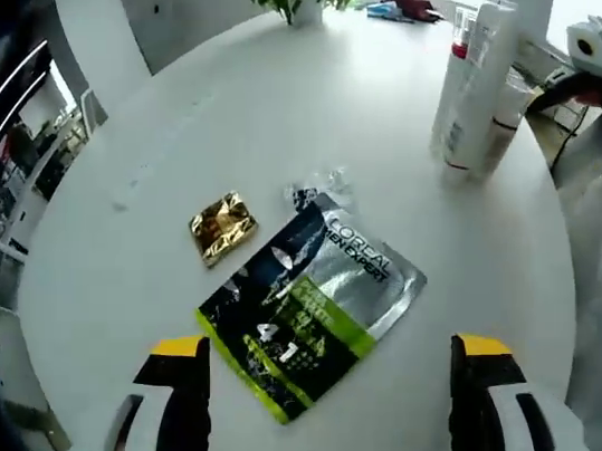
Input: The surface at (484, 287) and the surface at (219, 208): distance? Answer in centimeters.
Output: Approximately 26.1 cm.
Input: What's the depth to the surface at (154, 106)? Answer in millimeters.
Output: Approximately 462 mm.
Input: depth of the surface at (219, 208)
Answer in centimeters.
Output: Approximately 23.5 cm.
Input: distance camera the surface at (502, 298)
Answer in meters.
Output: Approximately 0.140 m.
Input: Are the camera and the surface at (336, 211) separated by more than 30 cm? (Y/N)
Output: N.
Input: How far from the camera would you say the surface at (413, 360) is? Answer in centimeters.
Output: Approximately 13.7 cm.
